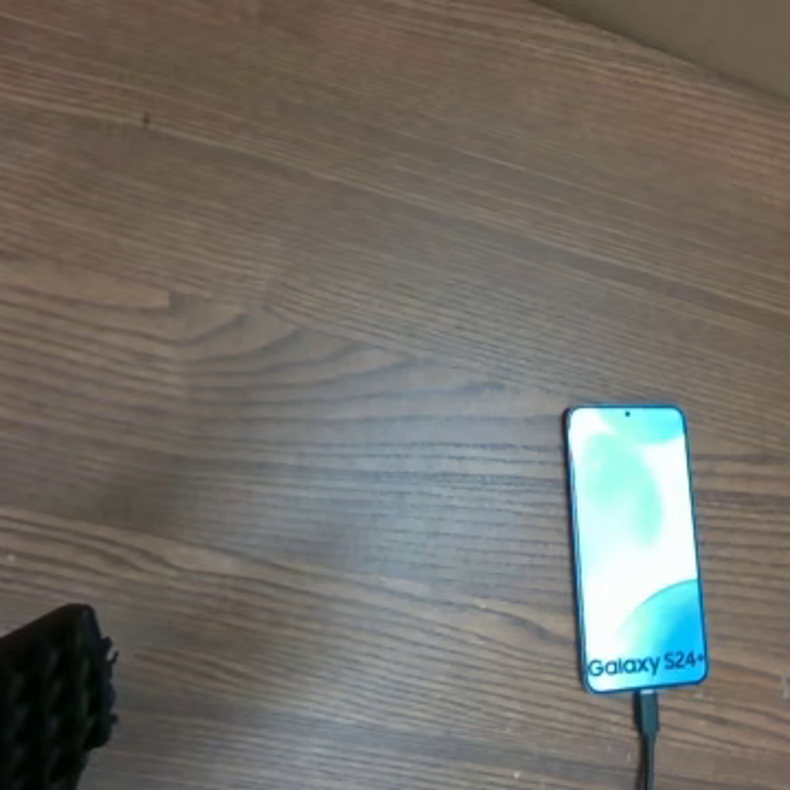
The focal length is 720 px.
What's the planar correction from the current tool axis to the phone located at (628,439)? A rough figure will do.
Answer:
right 10 cm and down 13 cm
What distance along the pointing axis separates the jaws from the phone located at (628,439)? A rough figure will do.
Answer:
approx. 29 cm
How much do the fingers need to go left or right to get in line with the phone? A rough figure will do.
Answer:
right 10 cm
